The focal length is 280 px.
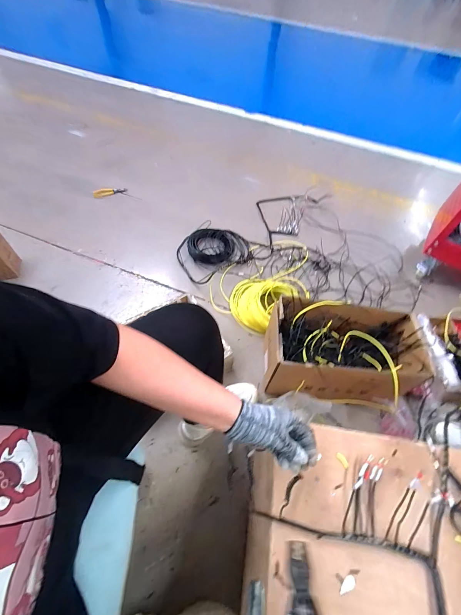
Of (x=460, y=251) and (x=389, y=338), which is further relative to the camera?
(x=460, y=251)

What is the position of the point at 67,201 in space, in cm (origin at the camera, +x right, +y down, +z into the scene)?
(-79.7, -51.8, 134.9)

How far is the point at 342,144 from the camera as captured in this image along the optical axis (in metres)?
2.003

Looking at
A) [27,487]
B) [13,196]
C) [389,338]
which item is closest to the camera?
[27,487]

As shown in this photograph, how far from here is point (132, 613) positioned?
0.567m

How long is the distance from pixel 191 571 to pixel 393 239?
160.6 centimetres

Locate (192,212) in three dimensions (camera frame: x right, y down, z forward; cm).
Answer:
(-25.0, -62.2, 179.9)

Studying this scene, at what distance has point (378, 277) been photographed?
3.806ft

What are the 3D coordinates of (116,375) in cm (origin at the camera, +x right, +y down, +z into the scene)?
(-14.9, 8.9, 36.2)

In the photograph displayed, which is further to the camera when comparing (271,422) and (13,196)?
(13,196)

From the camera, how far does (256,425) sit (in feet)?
1.274

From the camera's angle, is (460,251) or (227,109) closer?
(460,251)

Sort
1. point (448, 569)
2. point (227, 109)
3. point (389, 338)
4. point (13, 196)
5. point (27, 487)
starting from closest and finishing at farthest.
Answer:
point (27, 487) < point (448, 569) < point (389, 338) < point (13, 196) < point (227, 109)

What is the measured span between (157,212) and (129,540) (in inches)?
67.81

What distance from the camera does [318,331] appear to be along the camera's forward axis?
31.63 inches

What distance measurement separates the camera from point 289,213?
4.226ft

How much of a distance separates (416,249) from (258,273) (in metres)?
0.917

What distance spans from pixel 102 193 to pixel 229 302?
871 mm

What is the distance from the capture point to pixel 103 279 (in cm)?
108.3

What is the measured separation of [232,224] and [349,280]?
2.639 feet

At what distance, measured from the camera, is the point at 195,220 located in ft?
5.955

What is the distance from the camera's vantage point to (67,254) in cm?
113.2

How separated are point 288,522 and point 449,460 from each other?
325 mm
